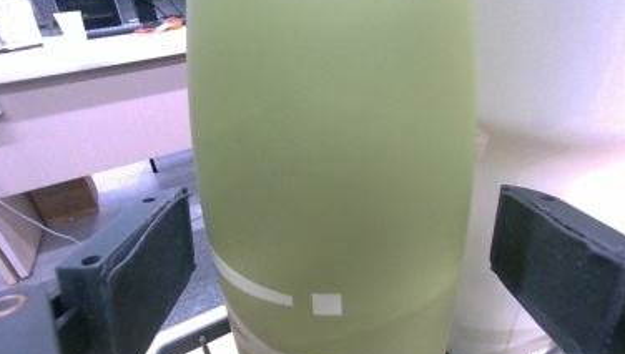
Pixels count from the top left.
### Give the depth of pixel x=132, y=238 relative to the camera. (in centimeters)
approximately 7.1 centimeters

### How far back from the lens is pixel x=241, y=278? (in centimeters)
approximately 8.5 centimeters

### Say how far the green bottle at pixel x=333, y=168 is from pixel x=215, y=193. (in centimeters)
approximately 2.9 centimeters

